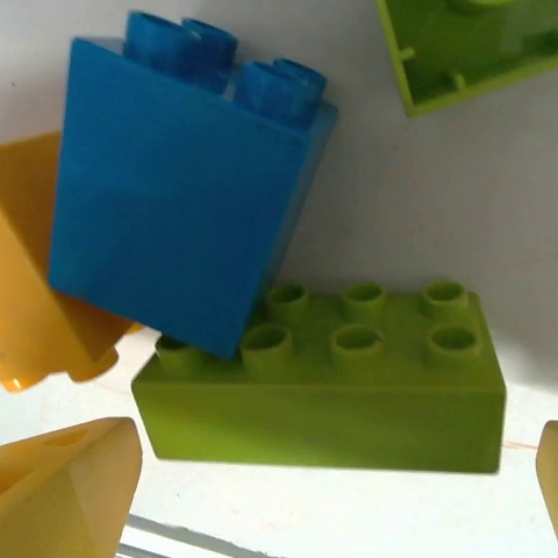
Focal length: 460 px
Q1. Measure the lime green lego at (373, 378) for me, longest side. Report lengths in cm. Format: JSON
A1. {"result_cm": 6.1}

